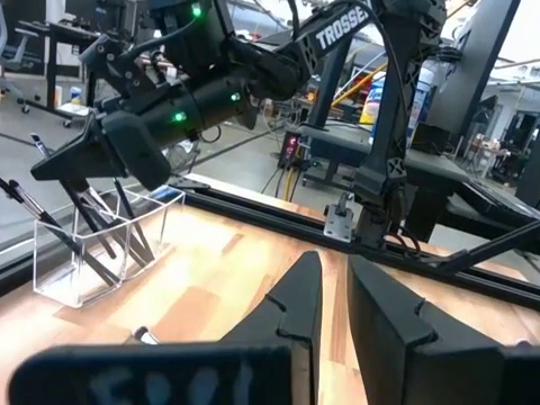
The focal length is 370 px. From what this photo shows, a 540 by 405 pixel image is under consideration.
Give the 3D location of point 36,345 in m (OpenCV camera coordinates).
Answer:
(-0.194, 0.120, 0.321)

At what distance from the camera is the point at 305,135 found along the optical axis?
0.94 m

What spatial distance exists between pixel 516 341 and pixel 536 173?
3774 millimetres

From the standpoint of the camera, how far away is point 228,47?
355 millimetres

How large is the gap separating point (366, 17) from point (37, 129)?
383.3 centimetres

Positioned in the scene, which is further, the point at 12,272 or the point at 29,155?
the point at 29,155

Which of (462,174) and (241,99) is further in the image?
(462,174)

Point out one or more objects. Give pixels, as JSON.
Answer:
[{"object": "clear organiser", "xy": [99, 243]}]

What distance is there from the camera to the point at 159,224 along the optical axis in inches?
19.70

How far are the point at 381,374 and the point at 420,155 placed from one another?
99.8 cm

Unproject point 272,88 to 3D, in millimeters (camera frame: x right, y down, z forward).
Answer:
(4, -119, 383)

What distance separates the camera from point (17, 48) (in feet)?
12.58

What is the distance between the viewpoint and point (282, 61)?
37.4 centimetres

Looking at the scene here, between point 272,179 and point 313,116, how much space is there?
278.2 centimetres

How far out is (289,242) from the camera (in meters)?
0.61

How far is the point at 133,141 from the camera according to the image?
29.2cm

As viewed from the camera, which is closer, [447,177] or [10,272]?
[10,272]

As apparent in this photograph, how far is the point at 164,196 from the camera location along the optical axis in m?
0.60
